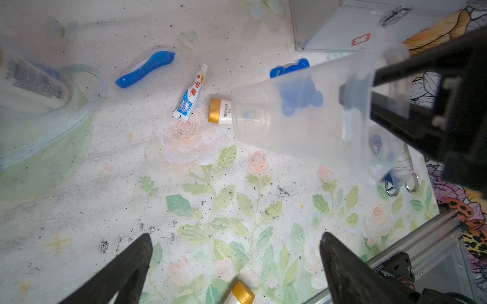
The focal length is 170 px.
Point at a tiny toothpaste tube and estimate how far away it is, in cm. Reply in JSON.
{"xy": [186, 105], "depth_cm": 30.6}
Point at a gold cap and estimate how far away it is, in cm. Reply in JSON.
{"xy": [215, 102], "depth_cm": 30.7}
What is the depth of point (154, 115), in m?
0.300
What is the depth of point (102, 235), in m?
0.268
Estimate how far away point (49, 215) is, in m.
0.254
